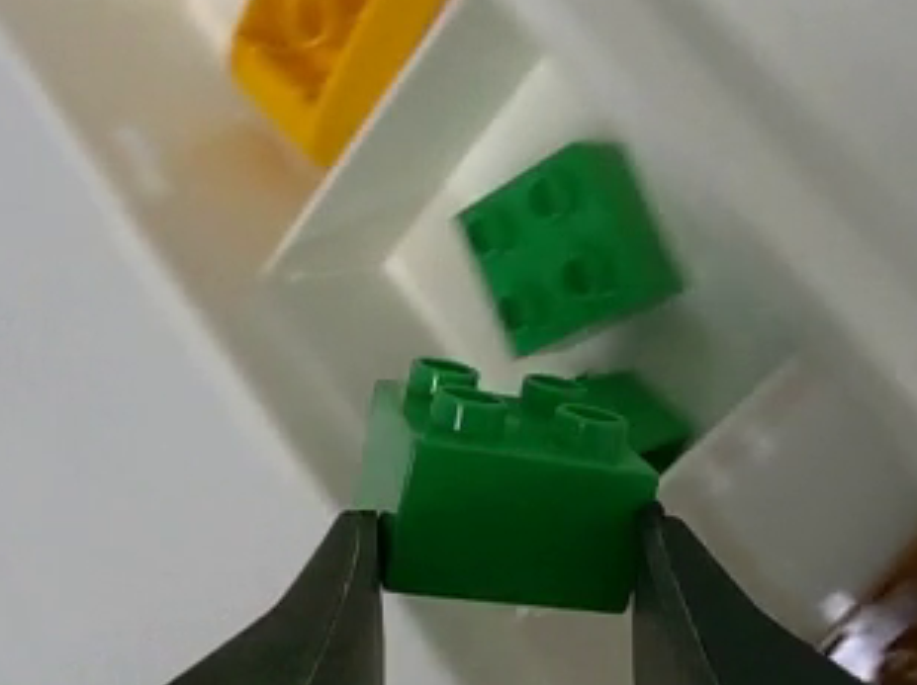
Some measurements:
[request] need width of the green lego seen at [511, 490]
[reply] Something like 0.038m.
[request] How far away does the green lego seen at [511, 490] sit from the point where this was shot?
[reply] Somewhere near 0.139m.
